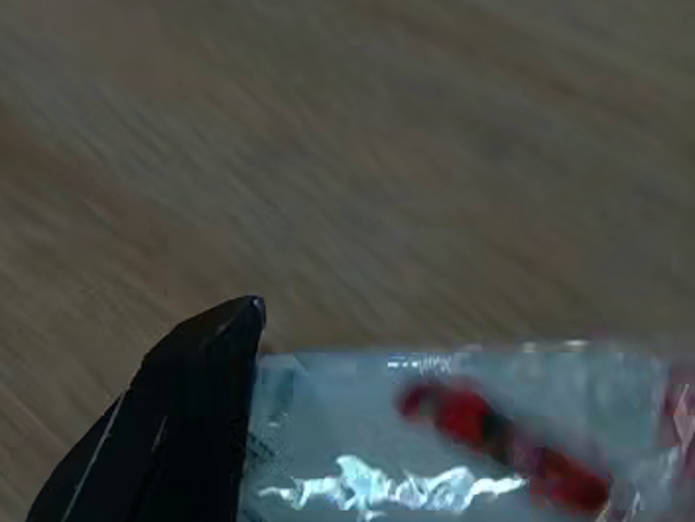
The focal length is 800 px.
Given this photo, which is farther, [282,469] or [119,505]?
[282,469]

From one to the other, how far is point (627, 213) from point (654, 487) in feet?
0.180

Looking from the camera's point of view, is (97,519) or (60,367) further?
(60,367)

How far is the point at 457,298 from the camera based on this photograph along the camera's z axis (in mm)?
125

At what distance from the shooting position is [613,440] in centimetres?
10.3

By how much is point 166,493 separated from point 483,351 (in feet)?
0.180

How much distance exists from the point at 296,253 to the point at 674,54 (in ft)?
0.328

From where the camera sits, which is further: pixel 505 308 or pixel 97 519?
pixel 505 308

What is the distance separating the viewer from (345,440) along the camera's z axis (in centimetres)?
10.7

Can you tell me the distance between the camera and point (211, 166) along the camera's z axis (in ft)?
0.460

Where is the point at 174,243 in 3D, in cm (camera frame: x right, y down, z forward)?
(-2.7, -0.3, 13.0)

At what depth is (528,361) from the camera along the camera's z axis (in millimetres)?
113

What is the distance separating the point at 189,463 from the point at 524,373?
0.050 meters

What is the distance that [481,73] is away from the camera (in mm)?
160

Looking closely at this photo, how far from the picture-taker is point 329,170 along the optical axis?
0.141 meters

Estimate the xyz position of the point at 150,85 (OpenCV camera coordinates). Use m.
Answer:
(-0.037, -0.033, 0.152)

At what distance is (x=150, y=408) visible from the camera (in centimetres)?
8.1
